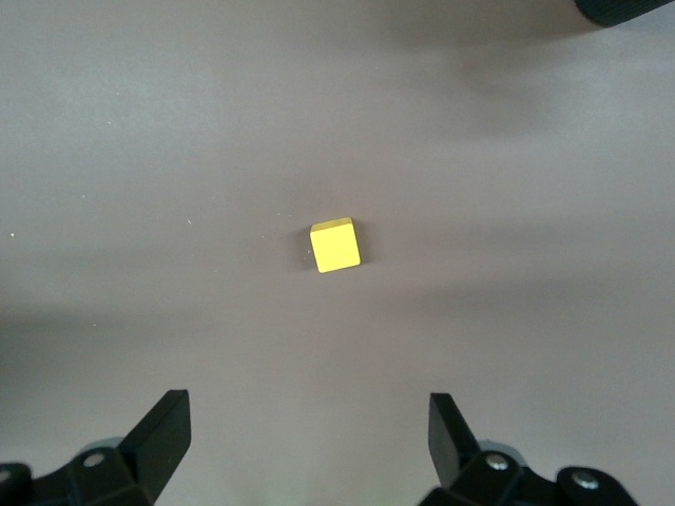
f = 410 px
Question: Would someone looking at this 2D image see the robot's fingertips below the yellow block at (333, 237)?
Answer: yes

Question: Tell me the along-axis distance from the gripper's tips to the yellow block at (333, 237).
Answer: 12 inches

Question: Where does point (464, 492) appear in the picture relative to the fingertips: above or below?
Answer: below

